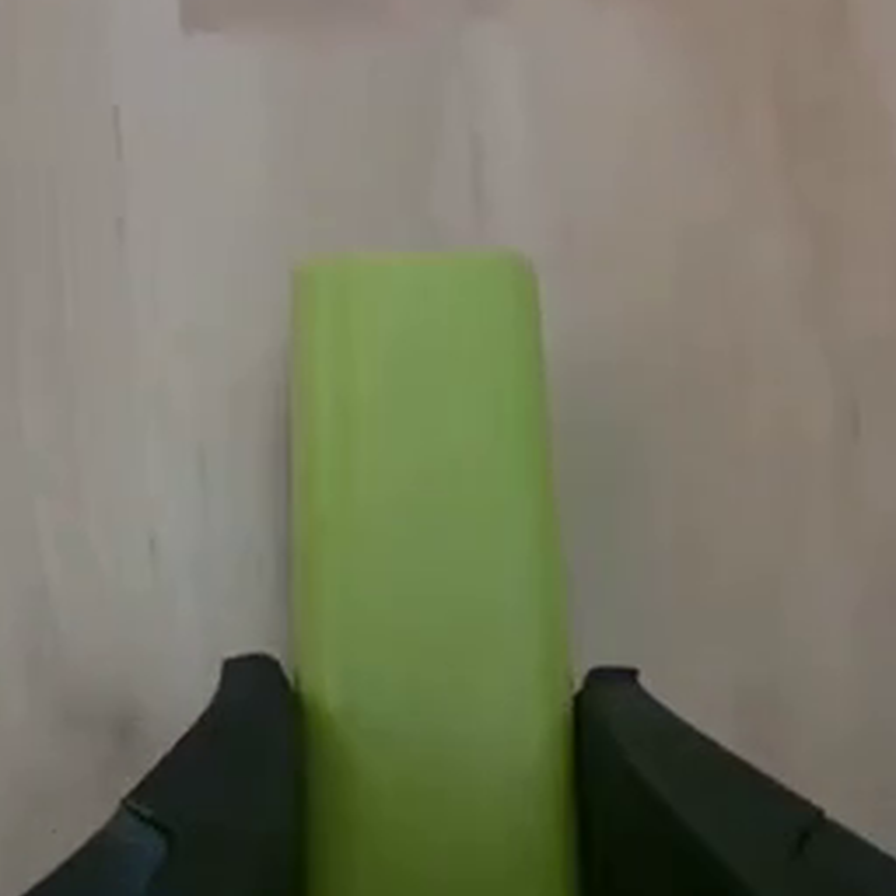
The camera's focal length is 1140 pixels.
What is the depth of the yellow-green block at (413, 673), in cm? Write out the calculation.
True size ≈ 2.3 cm
Endpoints: (299, 678), (569, 667)
Size in the image = √((569 - 299)² + (678 - 667)²) = 270 px
Depth = focal length × true size / size in the image = 1140 × 2.3 / 270 = 9.7 cm
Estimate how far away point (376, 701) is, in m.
0.095
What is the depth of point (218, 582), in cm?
12.4
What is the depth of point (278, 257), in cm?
13.6
